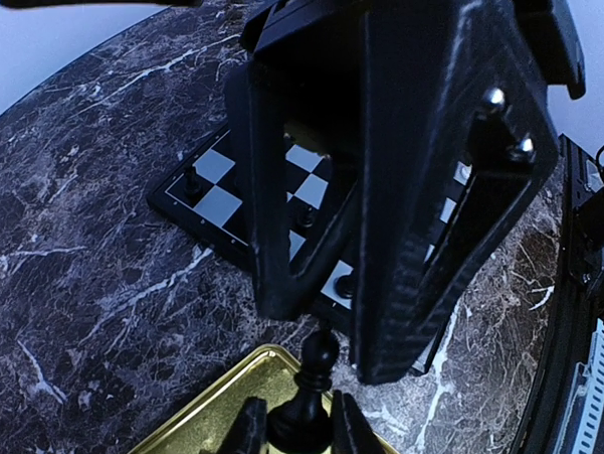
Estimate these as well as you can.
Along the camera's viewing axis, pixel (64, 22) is 36 cm out.
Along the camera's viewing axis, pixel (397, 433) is 23 cm out.
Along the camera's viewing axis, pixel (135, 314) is 25 cm out.
